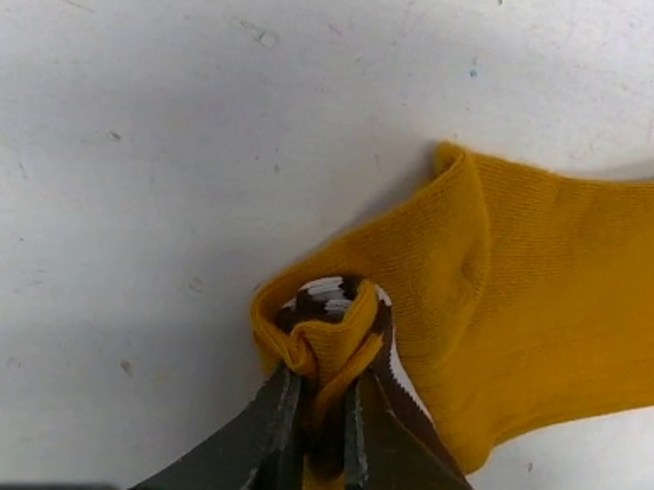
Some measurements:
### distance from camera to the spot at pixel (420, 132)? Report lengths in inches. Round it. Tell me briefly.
From the viewpoint of this photo, the spot at pixel (420, 132) is 6 in away.

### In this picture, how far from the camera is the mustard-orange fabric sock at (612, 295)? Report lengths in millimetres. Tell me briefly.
The range from the camera to the mustard-orange fabric sock at (612, 295) is 219 mm.

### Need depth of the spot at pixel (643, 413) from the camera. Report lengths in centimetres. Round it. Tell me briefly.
Measured from the camera, the spot at pixel (643, 413) is 23 cm away.

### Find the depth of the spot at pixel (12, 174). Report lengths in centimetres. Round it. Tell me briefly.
The spot at pixel (12, 174) has a depth from the camera of 13 cm.

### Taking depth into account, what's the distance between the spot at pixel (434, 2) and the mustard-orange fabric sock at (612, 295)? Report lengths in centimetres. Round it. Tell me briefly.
Straight-line distance, the spot at pixel (434, 2) to the mustard-orange fabric sock at (612, 295): 12 cm.

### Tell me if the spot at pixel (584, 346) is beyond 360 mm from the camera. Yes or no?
no

